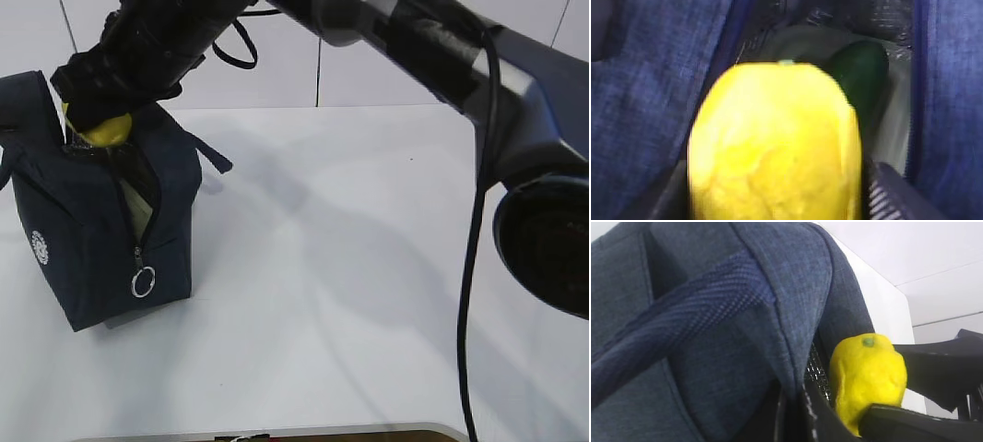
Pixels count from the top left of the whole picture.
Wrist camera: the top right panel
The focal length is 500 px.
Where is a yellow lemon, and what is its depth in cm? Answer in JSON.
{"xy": [776, 214], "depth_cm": 9.9}
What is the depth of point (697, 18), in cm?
14.7
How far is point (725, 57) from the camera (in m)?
0.150
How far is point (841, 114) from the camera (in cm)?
11.0
